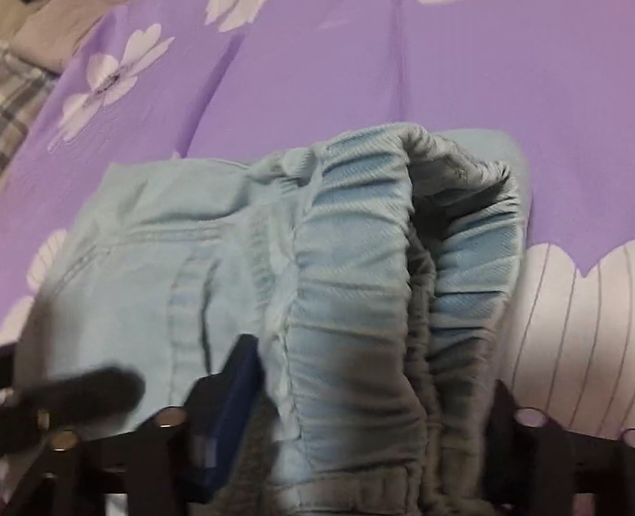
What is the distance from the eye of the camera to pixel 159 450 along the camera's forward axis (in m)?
0.068

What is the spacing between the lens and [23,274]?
29.2cm

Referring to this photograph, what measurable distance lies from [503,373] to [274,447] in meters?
0.071

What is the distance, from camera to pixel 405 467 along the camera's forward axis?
3.11 inches

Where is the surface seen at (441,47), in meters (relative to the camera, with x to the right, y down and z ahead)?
(0.079, -0.138, 0.216)

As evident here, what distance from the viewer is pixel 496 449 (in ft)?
0.237

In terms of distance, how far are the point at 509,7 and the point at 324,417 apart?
298mm

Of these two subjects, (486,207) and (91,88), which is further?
(91,88)

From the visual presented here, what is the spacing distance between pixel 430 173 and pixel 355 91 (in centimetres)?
14.2

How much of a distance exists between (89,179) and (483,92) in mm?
345

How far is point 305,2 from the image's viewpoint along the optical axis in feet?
1.103

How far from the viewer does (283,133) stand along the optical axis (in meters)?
0.222

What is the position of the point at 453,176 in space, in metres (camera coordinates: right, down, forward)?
(0.039, -0.023, 0.104)

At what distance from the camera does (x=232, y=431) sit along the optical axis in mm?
81

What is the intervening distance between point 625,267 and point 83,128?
57.8cm

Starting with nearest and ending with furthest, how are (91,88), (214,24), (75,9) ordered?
(214,24)
(91,88)
(75,9)

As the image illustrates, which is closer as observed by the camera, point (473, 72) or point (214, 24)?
point (473, 72)

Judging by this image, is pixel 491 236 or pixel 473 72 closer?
pixel 491 236

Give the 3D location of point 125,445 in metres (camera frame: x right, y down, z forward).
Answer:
(-0.044, 0.042, 0.072)

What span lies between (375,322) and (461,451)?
0.042 meters

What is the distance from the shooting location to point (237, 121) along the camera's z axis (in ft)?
0.831

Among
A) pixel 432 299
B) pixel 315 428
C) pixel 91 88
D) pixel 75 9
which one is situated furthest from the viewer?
pixel 75 9

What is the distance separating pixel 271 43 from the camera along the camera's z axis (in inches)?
12.41
